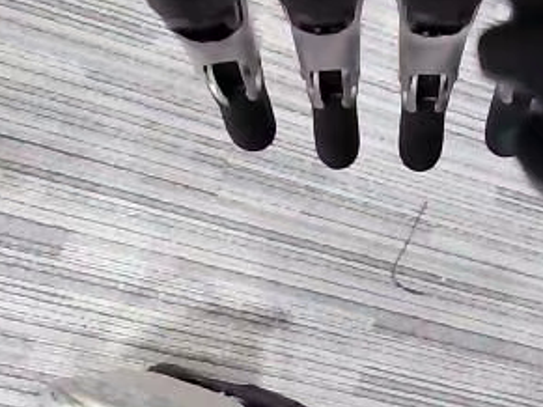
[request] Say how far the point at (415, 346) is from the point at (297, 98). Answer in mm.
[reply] 313 mm
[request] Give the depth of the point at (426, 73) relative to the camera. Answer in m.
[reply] 0.158 m
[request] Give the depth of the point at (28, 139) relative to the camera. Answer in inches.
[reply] 25.7 in
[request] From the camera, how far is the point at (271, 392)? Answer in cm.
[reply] 55.1 cm
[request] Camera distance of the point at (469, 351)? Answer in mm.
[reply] 576 mm
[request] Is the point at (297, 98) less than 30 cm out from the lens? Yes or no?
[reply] no
